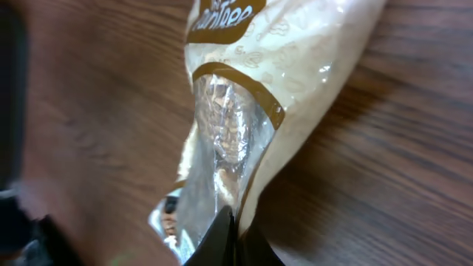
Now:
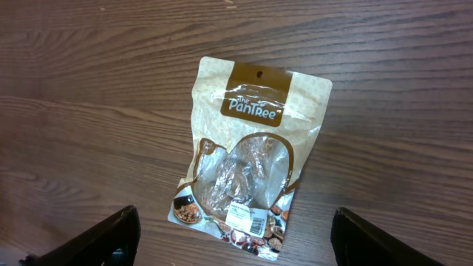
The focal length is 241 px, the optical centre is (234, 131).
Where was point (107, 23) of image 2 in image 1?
out of view
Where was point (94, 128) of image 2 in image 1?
[174, 65]
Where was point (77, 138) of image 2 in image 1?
[138, 76]
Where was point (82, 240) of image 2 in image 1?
on the gripper
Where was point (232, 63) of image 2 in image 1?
out of view
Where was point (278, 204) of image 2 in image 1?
out of view
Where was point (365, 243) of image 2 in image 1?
on the gripper
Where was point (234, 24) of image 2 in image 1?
out of view
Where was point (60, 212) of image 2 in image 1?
[90, 183]
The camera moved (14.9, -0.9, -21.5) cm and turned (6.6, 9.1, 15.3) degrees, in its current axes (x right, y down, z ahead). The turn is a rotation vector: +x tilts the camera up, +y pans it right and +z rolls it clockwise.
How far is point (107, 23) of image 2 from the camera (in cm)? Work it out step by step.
Same point in image 1: out of view, so can't triangulate
Depth by eye ≈ 36.8 cm
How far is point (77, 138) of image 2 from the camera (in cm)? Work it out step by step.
Same point in image 1: (138, 76)
Lens distortion: small
With the camera's turn undone = (138, 76) rotated by (-6.6, -9.1, -15.3) degrees = (84, 135)
Disparity in x = 84 - 77 = 7 px, too small to triangulate
Depth by eye ≈ 43.1 cm
